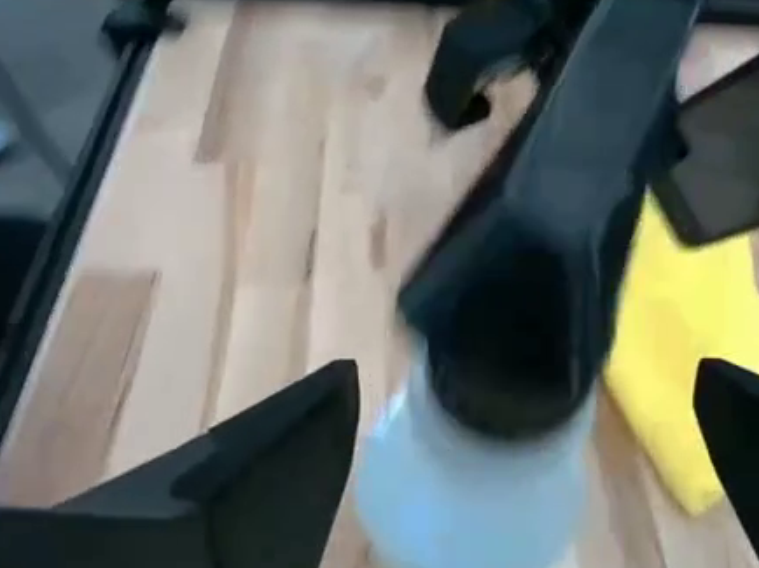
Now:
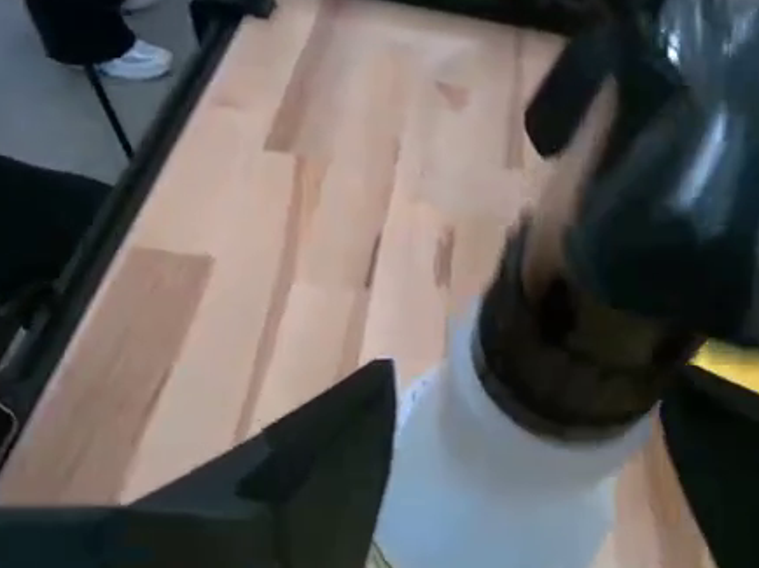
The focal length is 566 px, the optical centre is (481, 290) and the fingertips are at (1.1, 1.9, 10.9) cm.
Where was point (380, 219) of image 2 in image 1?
[313, 214]
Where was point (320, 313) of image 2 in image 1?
[267, 311]
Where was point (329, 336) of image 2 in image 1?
[278, 332]
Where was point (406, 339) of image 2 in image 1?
[351, 324]
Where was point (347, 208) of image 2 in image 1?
[280, 208]
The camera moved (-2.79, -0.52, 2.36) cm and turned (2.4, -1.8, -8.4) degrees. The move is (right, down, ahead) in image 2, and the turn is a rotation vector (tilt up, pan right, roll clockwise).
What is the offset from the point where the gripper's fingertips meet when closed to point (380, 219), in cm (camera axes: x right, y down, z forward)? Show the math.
Match in image 1: (313, 214)
Lens distortion: small
Corrected for the turn = (313, 214) rotated by (-2.4, 1.8, 8.4) degrees = (344, 216)
Disparity in x = 344 - 380 = -36 px
Pixels from centre = 344 - 481 = -137 px
Depth = (focal length * move right - pixels from centre * move ahead) / disparity = (566 * (-2.79) - (-137) * 2.36) / (-36) = (-1579.14 - (-323.32)) / (-36) = -1255.82 / (-36) = 34.9 cm
Right of the camera = (x - centre x) * depth / focal length = (380 - 481) * 34.9 / 566 = -6.2 cm
Down from the camera = (y - centre y) * depth / focal length = (219 - 290) * 34.9 / 566 = -4.4 cm
From the fingertips = (right, down, depth) - fingertips = (-6.2, -4.4, 34.9) - (1.1, 1.9, 10.9) = (-7.3, -6.3, 24.0) cm
Between the fingers? no
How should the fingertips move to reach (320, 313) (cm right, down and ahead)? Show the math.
Match in image 1: (267, 311)
Lens distortion: small
Corrected for the turn = (267, 311) rotated by (-2.4, 1.8, 8.4) degrees = (284, 304)
Disparity in x = 284 - 320 = -36 px
Pixels from centre = 284 - 481 = -197 px
Depth = (focal length * move right - pixels from centre * move ahead) / disparity = (566 * (-2.79) - (-197) * 2.36) / (-36) = (-1579.14 - (-464.92)) / (-36) = -1114.22 / (-36) = 31.0 cm
Right of the camera = (x - centre x) * depth / focal length = (320 - 481) * 31.0 / 566 = -8.8 cm
Down from the camera = (y - centre y) * depth / focal length = (313 - 290) * 31.0 / 566 = 1.3 cm
From the fingertips = (right, down, depth) - fingertips = (-8.8, 1.3, 31.0) - (1.1, 1.9, 10.9) = (-9.9, -0.6, 20.1) cm
Between the fingers? no
